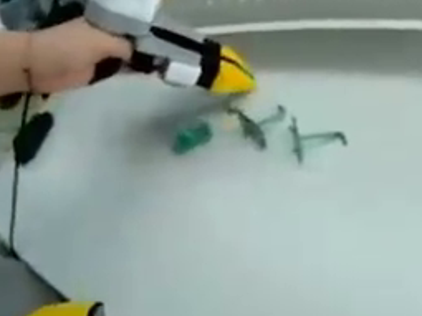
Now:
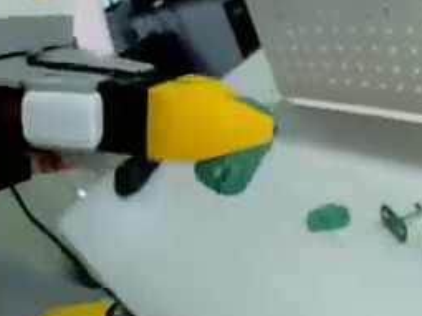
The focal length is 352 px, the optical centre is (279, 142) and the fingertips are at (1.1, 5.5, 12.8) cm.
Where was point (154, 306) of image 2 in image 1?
[55, 261]
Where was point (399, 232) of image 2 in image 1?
[259, 138]
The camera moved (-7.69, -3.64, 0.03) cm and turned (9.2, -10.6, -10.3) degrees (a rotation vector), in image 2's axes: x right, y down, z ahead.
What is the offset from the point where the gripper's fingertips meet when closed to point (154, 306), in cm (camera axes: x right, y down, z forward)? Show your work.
In image 1: (55, 261)
Lens distortion: too large to triangulate
Estimated depth ≈ 32.4 cm
Right of the camera ≈ -13.1 cm
Down from the camera ≈ 17.3 cm
From the fingertips = (right, down, depth) - fingertips = (-13.1, 17.3, 32.4) - (1.1, 5.5, 12.8) = (-14.2, 11.8, 19.6) cm
Between the fingers? no
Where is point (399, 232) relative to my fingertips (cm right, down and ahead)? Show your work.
In image 1: (259, 138)
Lens distortion: too large to triangulate
Estimated depth ≈ 30.3 cm
Right of the camera ≈ 11.0 cm
Down from the camera ≈ 8.3 cm
From the fingertips = (right, down, depth) - fingertips = (11.0, 8.3, 30.3) - (1.1, 5.5, 12.8) = (9.9, 2.8, 17.5) cm
Between the fingers? no
